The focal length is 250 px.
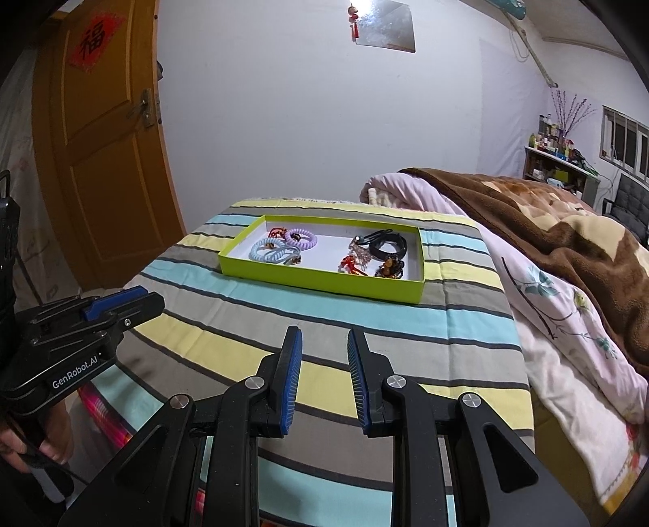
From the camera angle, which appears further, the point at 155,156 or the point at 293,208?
the point at 155,156

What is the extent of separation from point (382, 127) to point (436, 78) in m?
0.553

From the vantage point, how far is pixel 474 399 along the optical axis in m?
0.063

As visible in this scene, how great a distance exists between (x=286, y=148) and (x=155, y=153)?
2.345 feet

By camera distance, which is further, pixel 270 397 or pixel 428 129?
pixel 428 129

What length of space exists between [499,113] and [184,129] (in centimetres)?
222.6

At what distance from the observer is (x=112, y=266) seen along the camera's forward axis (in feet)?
3.586

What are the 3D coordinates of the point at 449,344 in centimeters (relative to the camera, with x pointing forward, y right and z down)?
(22.9, 13.2, 7.6)

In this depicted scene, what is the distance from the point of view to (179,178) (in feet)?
4.000

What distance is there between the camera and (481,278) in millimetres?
305

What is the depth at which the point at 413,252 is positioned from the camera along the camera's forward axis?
372 millimetres

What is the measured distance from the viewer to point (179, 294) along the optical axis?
0.317 m

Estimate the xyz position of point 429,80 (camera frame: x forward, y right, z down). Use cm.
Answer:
(112.0, 67.6, -121.7)

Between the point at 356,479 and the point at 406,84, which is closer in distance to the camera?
the point at 356,479

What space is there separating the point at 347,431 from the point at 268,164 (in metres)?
1.385

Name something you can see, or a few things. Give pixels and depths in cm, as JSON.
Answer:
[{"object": "black strap", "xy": [387, 243], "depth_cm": 40.0}, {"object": "red charm", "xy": [351, 264], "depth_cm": 33.2}]

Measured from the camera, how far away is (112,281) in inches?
45.49

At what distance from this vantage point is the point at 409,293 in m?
0.277
